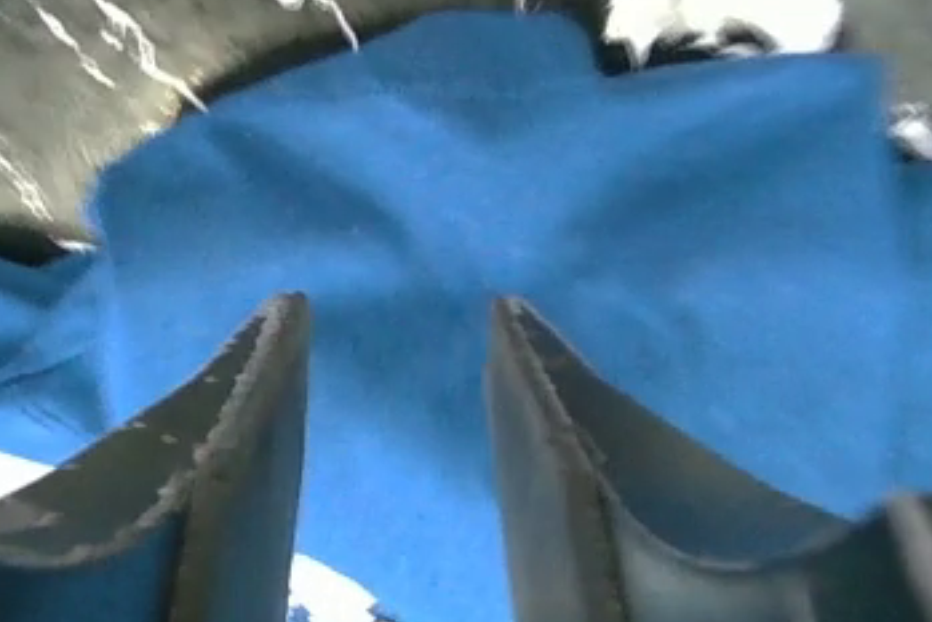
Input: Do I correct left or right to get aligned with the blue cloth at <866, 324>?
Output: right
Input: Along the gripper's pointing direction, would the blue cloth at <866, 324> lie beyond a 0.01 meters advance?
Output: Yes
